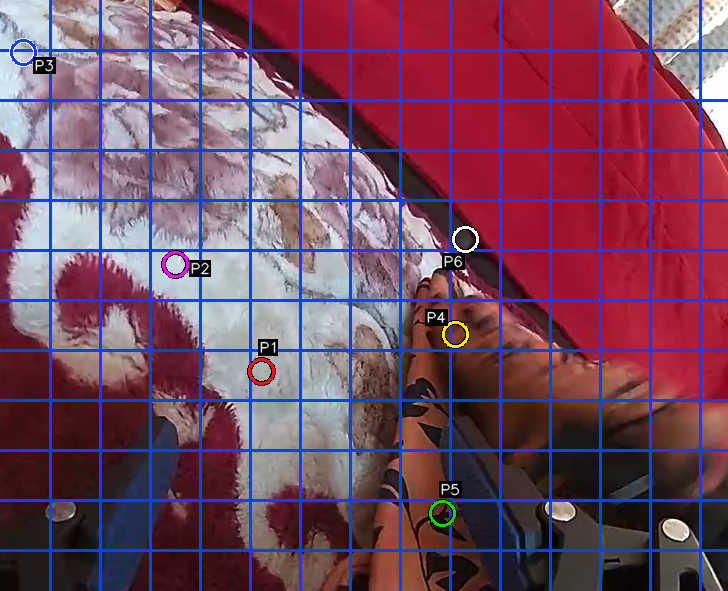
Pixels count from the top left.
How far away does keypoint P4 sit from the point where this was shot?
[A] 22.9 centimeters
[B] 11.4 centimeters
[A]
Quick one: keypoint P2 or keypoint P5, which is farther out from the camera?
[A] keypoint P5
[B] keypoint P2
[A]
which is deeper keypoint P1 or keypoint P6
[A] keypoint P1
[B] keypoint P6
[B]
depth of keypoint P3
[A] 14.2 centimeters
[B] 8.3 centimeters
[A]
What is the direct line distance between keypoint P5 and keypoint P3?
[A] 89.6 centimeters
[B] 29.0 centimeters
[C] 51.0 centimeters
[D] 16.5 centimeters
[B]
